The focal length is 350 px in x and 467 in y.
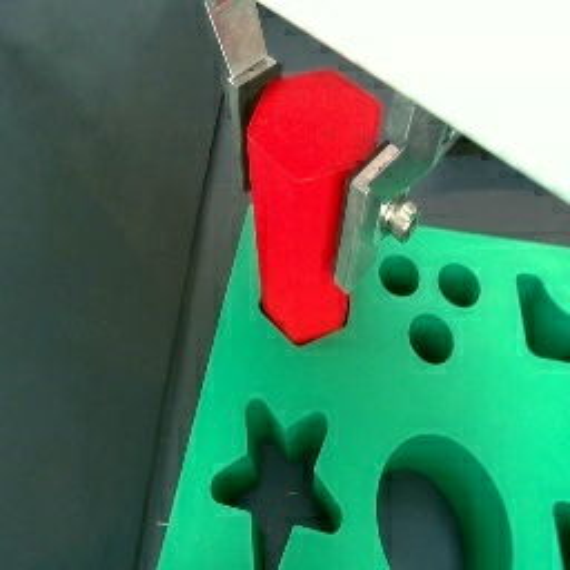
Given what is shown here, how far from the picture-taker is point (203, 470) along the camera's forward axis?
6.17 inches

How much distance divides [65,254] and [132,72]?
135 millimetres

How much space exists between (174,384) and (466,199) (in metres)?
0.249

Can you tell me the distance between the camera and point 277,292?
0.167 meters

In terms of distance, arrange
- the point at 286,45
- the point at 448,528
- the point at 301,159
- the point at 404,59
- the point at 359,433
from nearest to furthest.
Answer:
the point at 404,59, the point at 301,159, the point at 359,433, the point at 448,528, the point at 286,45

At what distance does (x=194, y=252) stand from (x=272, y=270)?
13.3cm

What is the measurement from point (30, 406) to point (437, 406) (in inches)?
7.64

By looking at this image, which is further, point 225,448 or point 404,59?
point 225,448

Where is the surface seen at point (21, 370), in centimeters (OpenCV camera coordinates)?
(-12.5, 3.0, 16.8)

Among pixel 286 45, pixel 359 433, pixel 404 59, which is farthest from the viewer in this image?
pixel 286 45

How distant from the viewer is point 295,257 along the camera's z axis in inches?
5.57

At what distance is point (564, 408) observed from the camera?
158 millimetres

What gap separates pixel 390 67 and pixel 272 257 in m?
0.085

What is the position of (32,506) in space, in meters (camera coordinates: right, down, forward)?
(-0.112, 0.075, 0.157)

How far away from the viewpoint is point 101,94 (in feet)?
0.804

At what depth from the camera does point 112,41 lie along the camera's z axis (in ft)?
0.872

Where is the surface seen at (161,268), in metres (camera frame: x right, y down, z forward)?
(-0.082, -0.010, 0.244)

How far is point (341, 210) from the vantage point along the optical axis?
0.411ft

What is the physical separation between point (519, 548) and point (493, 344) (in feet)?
0.224

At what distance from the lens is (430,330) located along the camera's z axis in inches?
7.44

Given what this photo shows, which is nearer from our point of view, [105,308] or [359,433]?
[359,433]

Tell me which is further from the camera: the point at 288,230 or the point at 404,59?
the point at 288,230

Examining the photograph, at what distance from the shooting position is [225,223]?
28.7 cm
